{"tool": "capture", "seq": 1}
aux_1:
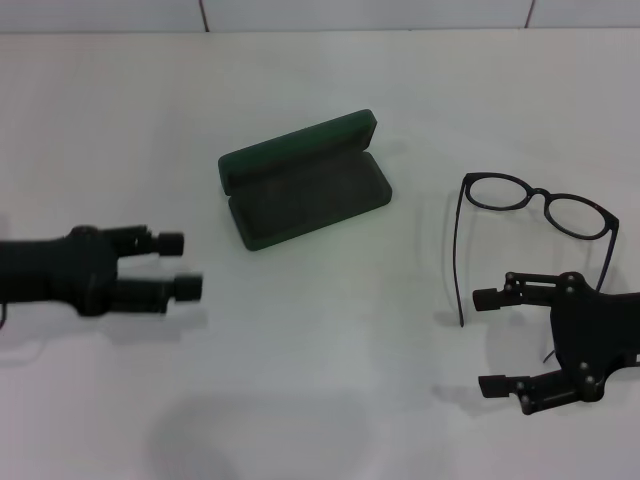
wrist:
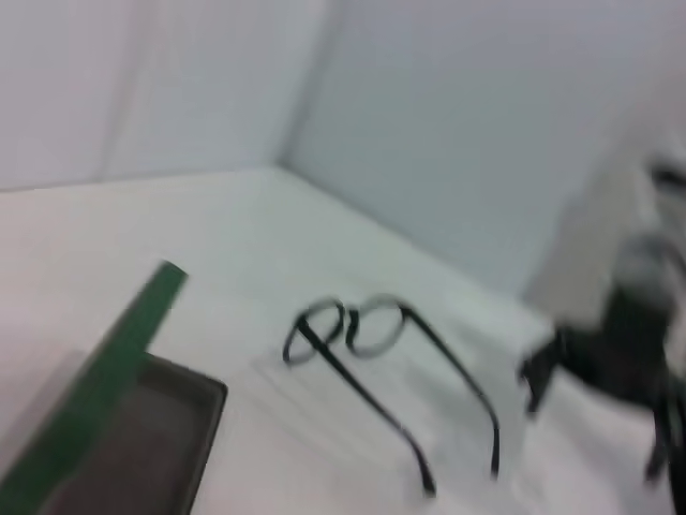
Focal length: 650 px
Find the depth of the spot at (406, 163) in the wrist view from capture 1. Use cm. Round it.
Roughly 90 cm
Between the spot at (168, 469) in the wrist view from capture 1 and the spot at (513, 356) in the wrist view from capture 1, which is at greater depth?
The spot at (513, 356) in the wrist view from capture 1
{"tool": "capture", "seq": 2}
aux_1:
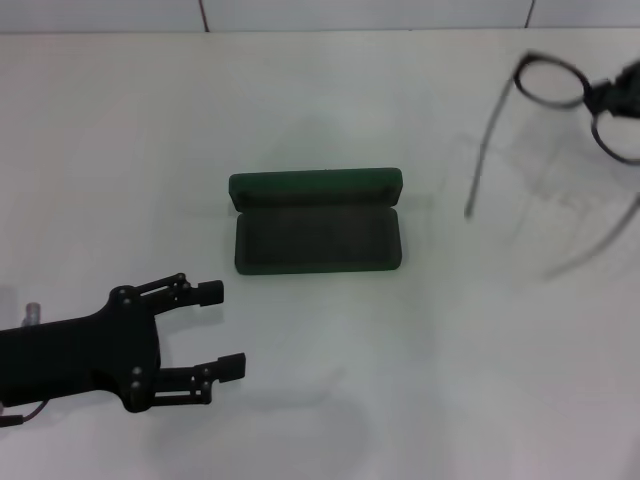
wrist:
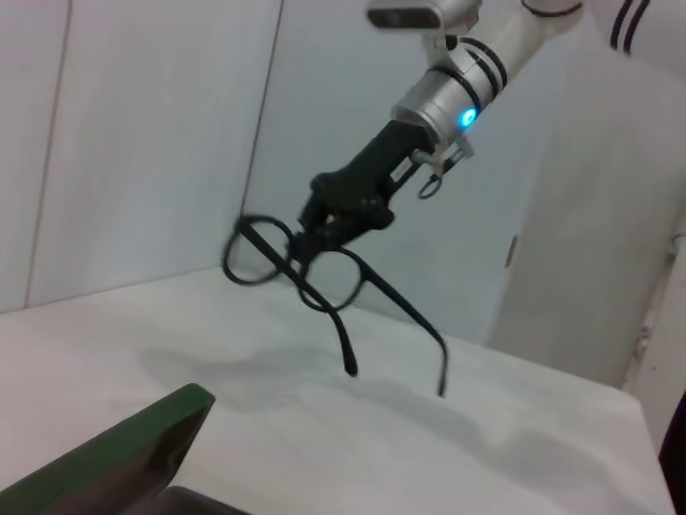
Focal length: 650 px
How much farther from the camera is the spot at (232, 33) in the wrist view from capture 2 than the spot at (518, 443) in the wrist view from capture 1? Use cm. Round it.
25 cm
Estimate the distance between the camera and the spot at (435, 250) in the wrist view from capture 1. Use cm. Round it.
Roughly 91 cm
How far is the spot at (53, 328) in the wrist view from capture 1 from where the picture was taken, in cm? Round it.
Roughly 41 cm
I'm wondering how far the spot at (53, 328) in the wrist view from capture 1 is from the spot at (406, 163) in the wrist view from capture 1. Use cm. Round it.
Roughly 59 cm
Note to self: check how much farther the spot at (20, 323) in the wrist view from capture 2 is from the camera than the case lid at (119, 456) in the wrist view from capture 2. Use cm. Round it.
Roughly 31 cm
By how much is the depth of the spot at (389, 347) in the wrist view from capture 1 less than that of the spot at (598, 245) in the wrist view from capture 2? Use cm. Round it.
111 cm
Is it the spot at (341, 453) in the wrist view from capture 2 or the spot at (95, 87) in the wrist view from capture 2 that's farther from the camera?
The spot at (95, 87) in the wrist view from capture 2
